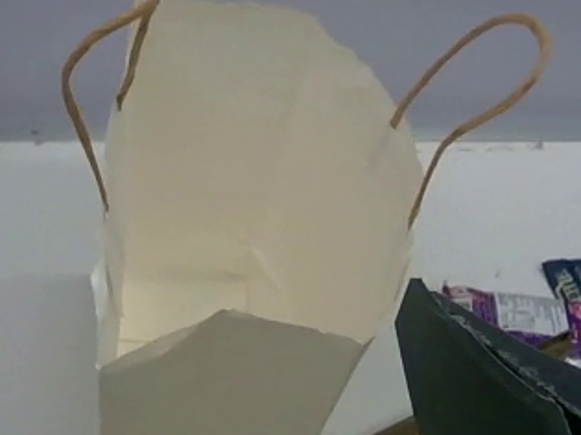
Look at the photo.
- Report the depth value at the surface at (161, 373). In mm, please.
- 305mm
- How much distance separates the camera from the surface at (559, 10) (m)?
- 0.757m
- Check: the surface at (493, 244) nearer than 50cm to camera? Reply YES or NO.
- NO
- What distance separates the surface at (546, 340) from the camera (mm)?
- 637mm
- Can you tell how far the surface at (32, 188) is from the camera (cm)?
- 72.9cm
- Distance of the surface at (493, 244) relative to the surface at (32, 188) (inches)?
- 18.8in
